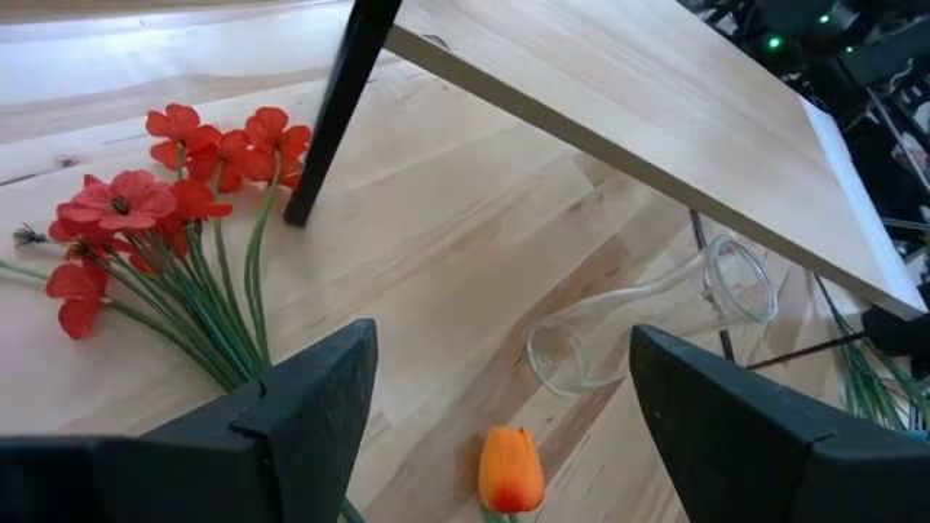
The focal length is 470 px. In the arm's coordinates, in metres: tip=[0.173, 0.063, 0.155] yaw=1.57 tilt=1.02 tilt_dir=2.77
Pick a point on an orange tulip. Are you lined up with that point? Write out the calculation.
Orange tulip: pixel (507, 468)
Spot straight below the gripper: (322, 463)
Offset right in the picture ≈ 0.091 m
Offset up in the picture ≈ 0.001 m
Picture right, in the arm's axes = (cos(yaw), sin(yaw)) = (cos(1.57), sin(1.57)) = (0.001, 1.000)
Picture up, in the arm's axes = (-sin(yaw), cos(yaw)) = (-1.000, 0.001)
Move = offset right · picture right + offset up · picture up = 0.091 · (0.001, 1.000) + 0.001 · (-1.000, 0.001) = (-0.001, 0.091) m
Target = tip + move = (0.173, 0.063) + (-0.001, 0.091) = (0.172, 0.154) m
Length of the move = √((-0.001)² + 0.091²) = 0.091 m
Lined up (within 0.02 m)? 0.091 ≥ 0.02, so no
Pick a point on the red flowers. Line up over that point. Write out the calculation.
Red flowers: pixel (160, 204)
Spot straight below the gripper: (322, 463)
Offset right in the picture ≈ -0.099 m
Offset up in the picture ≈ 0.089 m
Picture right, in the arm's axes = (cos(yaw), sin(yaw)) = (cos(1.57), sin(1.57)) = (0.001, 1.000)
Picture up, in the arm's axes = (-sin(yaw), cos(yaw)) = (-1.000, 0.001)
Move = offset right · picture right + offset up · picture up = -0.099 · (0.001, 1.000) + 0.089 · (-1.000, 0.001) = (-0.089, -0.099) m
Target = tip + move = (0.173, 0.063) + (-0.089, -0.099) = (0.084, -0.036) m
Length of the move = √((-0.089)² + (-0.099)²) = 0.133 m
Lined up already (within 0.02 m)? 0.133 ≥ 0.02, so no
